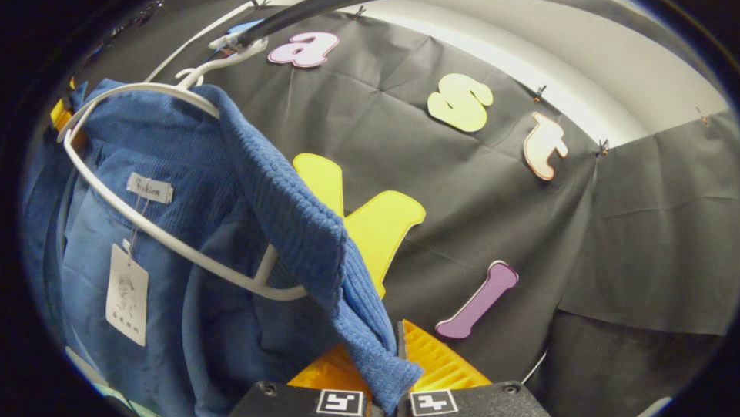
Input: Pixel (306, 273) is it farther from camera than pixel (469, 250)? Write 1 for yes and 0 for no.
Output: 0
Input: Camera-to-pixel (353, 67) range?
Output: 65 cm.
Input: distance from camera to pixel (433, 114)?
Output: 64 cm.
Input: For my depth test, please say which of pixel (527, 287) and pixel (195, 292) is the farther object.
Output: Pixel (527, 287).
